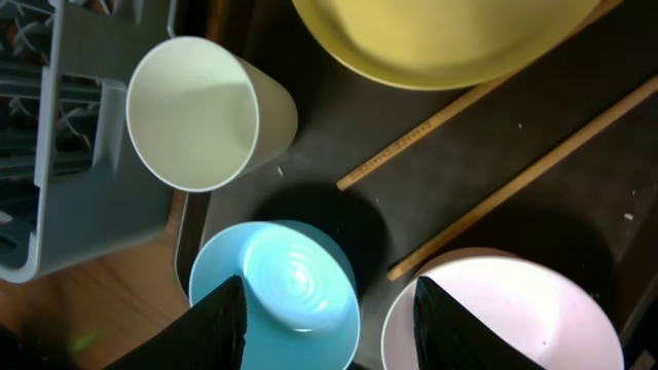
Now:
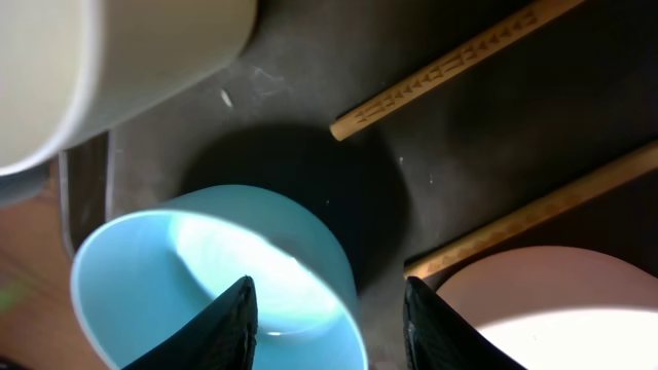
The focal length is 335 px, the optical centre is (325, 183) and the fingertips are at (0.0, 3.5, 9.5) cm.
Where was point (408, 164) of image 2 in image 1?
[382, 204]
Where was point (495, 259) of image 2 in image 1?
[439, 259]
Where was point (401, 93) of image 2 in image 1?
[372, 163]
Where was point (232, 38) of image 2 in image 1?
[285, 139]
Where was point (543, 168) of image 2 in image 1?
[455, 200]
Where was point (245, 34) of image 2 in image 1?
[292, 136]
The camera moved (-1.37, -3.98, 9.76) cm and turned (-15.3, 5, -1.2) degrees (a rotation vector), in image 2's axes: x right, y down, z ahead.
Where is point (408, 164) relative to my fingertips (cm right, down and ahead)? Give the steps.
In image 1: (382, 204)
Lens distortion: small
Corrected for the turn = (382, 204) rotated by (15.3, -5, 1.2) degrees = (353, 115)
Disparity in x = 353 − 408 = -55 px
Pixels from centre = 353 − 325 = 28 px
Depth = (focal length × move right − pixels from centre × move ahead) ÷ disparity = (335 × (-1.37) − 28 × 9.76) ÷ (-55) = (-458.95 − 273.28) ÷ (-55) = -732.23 ÷ (-55) = 13.3 cm
Right of the camera = (x − centre x) × depth ÷ focal length = (408 − 325) × 13.3 ÷ 335 = 3.3 cm
Down from the camera = (y − centre y) × depth ÷ focal length = (164 − 183) × 13.3 ÷ 335 = -0.8 cm
Offset = (right, down, depth) − fingertips = (3.3, -0.8, 13.3) − (0.0, 3.5, 9.5) = (3.3, -4.3, 3.8) cm
Between the fingers? no
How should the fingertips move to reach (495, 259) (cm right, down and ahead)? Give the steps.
In image 1: (439, 259)
Lens distortion: small
Corrected for the turn = (439, 259) rotated by (15.3, -5, 1.2) degrees = (404, 169)
Disparity in x = 404 − 495 = -91 px
Pixels from centre = 404 − 325 = 79 px
Depth = (focal length × move right − pixels from centre × move ahead) ÷ disparity = (335 × (-1.37) − 79 × 9.76) ÷ (-91) = (-458.95 − 771.04) ÷ (-91) = -1229.99 ÷ (-91) = 13.5 cm
Right of the camera = (x − centre x) × depth ÷ focal length = (495 − 325) × 13.5 ÷ 335 = 6.9 cm
Down from the camera = (y − centre y) × depth ÷ focal length = (259 − 183) × 13.5 ÷ 335 = 3.1 cm
Offset = (right, down, depth) − fingertips = (6.9, 3.1, 13.5) − (0.0, 3.5, 9.5) = (6.9, -0.4, 4.0) cm
Between the fingers? no
